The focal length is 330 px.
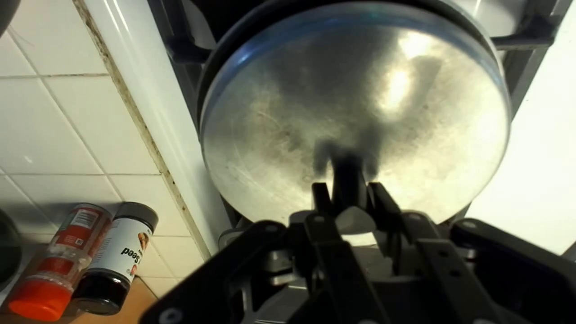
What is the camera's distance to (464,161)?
0.16m

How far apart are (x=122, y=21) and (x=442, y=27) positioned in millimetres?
212

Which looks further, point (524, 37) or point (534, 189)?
point (534, 189)

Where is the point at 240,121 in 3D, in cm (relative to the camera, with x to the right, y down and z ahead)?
(-2.3, -2.0, 15.3)

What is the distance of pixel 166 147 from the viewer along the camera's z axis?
31.7cm

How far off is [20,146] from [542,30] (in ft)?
1.45

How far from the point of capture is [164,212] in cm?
38.8

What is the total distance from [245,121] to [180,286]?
82 mm

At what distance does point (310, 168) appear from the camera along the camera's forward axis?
0.549ft

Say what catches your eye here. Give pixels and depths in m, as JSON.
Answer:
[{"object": "smooth lid", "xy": [274, 117], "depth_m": 0.148}, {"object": "black knob", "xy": [349, 174], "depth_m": 0.157}, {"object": "grate", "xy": [186, 51], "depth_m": 0.227}]

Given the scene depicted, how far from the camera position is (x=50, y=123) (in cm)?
30.0

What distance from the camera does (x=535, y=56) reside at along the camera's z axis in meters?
0.22

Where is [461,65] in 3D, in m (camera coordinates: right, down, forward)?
(0.065, -0.038, 0.125)

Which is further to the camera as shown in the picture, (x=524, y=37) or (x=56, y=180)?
(x=56, y=180)

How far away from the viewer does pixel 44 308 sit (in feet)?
1.00

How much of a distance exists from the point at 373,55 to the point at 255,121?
2.30 inches

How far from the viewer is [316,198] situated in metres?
0.15
